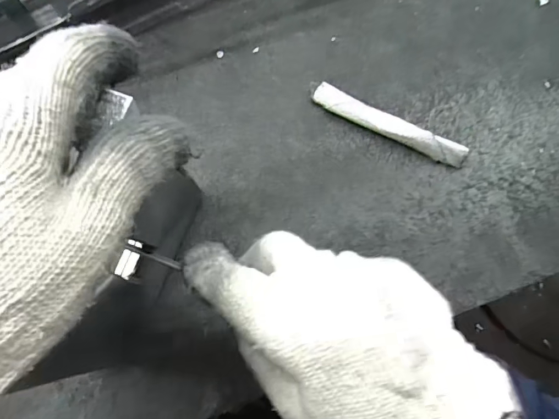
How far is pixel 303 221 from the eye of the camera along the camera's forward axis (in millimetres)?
305

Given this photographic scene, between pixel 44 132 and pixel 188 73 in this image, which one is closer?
pixel 44 132

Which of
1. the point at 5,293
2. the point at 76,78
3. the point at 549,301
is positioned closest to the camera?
the point at 5,293

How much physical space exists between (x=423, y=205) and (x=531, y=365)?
96.6 cm

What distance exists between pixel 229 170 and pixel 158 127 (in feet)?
0.47

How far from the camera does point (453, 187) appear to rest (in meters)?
0.31

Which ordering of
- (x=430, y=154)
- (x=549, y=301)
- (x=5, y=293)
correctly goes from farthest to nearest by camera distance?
(x=549, y=301) > (x=430, y=154) > (x=5, y=293)

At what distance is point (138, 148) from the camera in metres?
0.17

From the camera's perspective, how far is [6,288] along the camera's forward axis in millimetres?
125

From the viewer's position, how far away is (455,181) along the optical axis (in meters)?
0.31

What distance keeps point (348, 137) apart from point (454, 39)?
120 mm

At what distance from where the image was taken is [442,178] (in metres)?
0.31

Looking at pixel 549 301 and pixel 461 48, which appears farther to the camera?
pixel 549 301

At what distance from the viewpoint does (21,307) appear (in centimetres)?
12.9

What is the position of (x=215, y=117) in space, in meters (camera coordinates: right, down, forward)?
(-0.050, -0.071, 0.327)

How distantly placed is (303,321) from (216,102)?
0.21m

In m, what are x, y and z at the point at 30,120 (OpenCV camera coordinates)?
(-0.082, -0.029, 0.140)

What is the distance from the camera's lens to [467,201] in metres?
0.31

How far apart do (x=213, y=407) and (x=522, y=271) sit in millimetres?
229

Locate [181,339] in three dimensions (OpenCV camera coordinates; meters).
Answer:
(-0.067, 0.089, 0.289)

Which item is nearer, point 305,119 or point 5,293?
point 5,293

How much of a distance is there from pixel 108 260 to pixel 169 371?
16.1 centimetres

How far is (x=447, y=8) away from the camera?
344 millimetres
